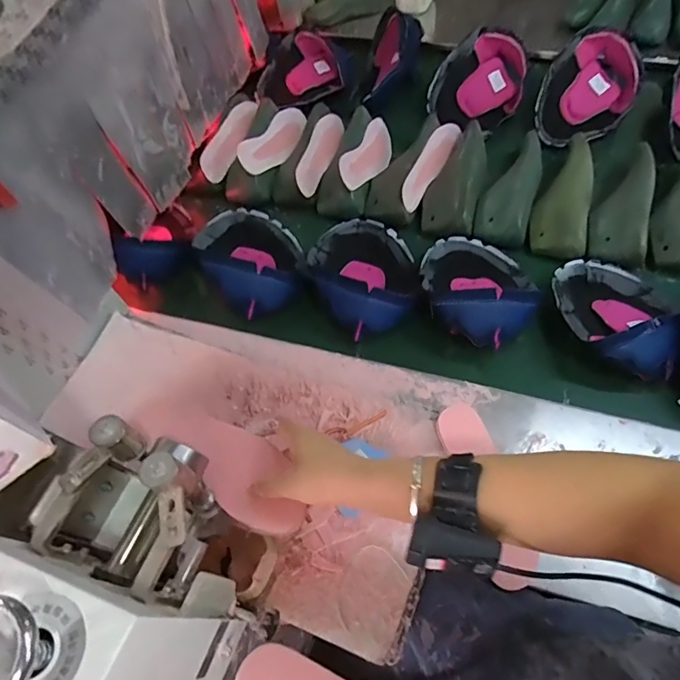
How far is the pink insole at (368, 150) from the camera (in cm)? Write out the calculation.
Opposite edges: (388, 131), (344, 185)
Physical size ≈ 12.4 cm
Size in pixels = √((388 − 344)² + (185 − 131)²) = 70 px
Focal length ≈ 480 px
Distance from the camera = focal length × physical size / size in pixels = 480 × 12.4 / 70 = 85.0 cm
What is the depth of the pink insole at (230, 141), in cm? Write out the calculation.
Opposite edges: (252, 101), (207, 181)
Physical size ≈ 17.2 cm
Size in pixels = √((252 − 207)² + (181 − 101)²) = 92 px
Distance from the camera = focal length × physical size / size in pixels = 480 × 17.2 / 92 = 89.7 cm
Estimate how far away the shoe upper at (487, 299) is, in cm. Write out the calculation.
Opposite edges: (424, 255), (526, 326)
Physical size ≈ 18.6 cm
Size in pixels = √((526 − 424)² + (326 − 255)²) = 124 px
Distance from the camera = focal length × physical size / size in pixels = 480 × 18.6 / 124 = 72.0 cm
